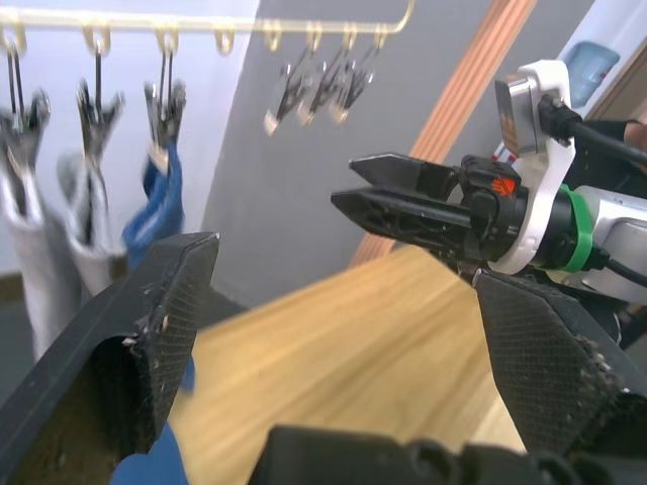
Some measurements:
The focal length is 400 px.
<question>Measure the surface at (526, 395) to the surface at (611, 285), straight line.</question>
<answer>About 195 millimeters, straight-line.</answer>
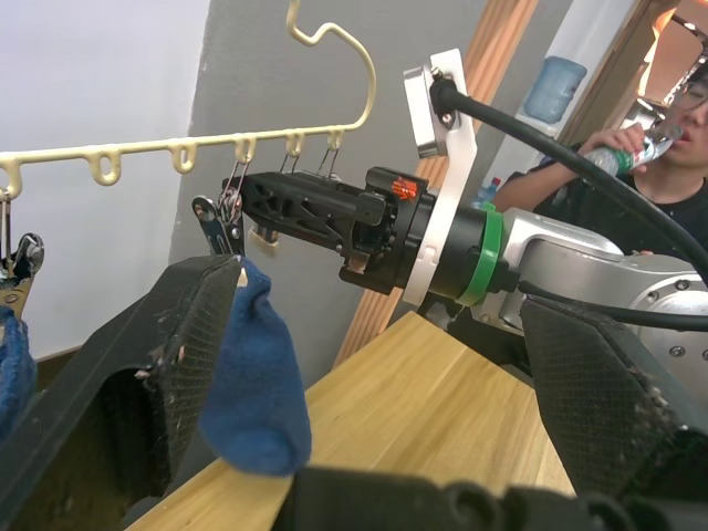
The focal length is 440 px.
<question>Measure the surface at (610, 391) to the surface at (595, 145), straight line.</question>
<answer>About 904 millimeters, straight-line.</answer>
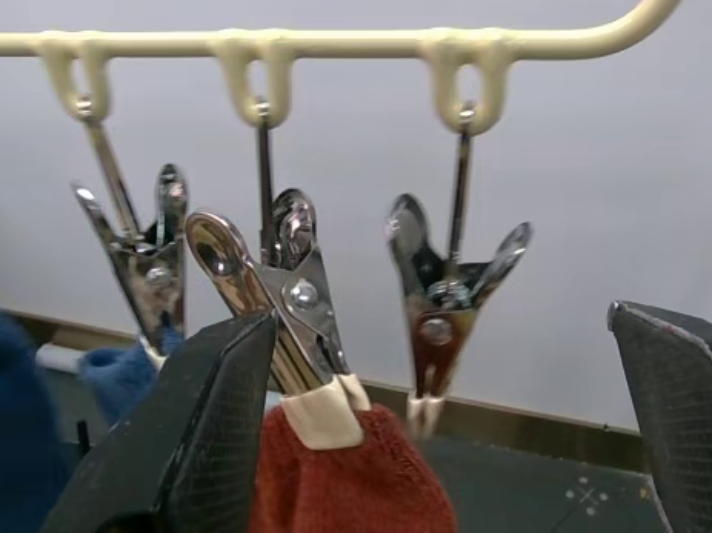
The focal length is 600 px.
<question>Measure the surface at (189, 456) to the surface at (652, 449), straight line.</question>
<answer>About 70 millimeters, straight-line.</answer>
